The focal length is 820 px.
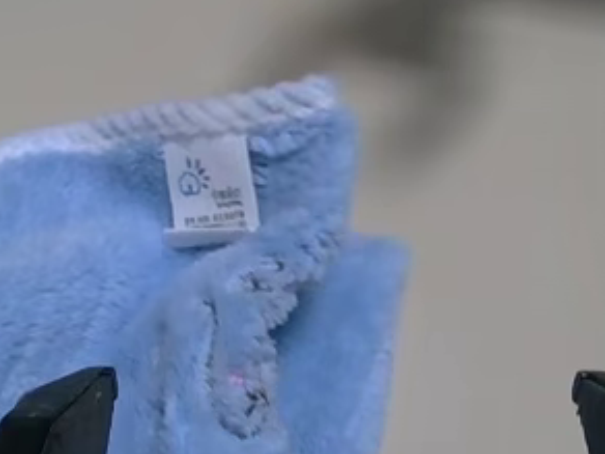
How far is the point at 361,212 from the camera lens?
11.11 inches

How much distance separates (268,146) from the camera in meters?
0.195

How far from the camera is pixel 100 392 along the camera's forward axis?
0.373ft

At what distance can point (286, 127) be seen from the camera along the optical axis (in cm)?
19.2

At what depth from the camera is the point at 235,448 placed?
6.48 inches
